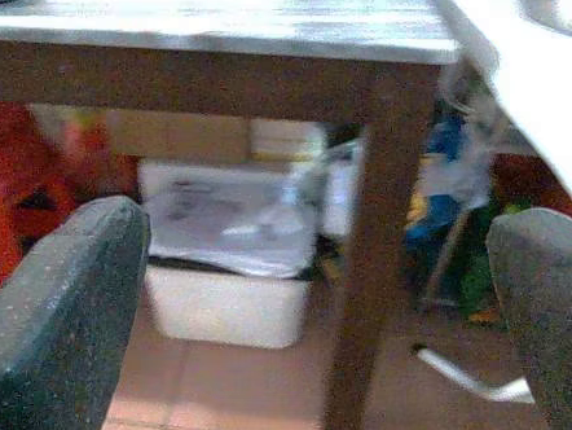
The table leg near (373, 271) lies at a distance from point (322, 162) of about four hundred sixty-seven millimetres.
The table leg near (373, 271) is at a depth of six hundred forty-two millimetres.
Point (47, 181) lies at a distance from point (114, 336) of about nine hundred thirty-four millimetres.
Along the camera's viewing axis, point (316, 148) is one thousand eighty-four millimetres out.
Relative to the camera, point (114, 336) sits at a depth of eighty-two millimetres.
